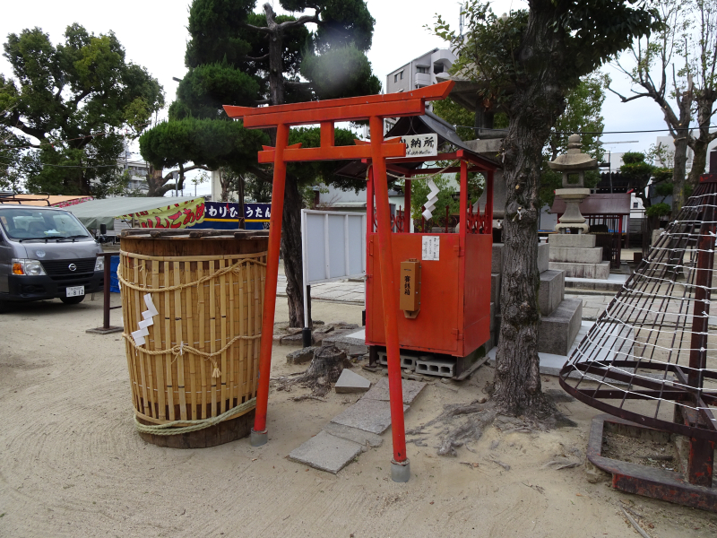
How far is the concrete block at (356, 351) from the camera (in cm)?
591.4
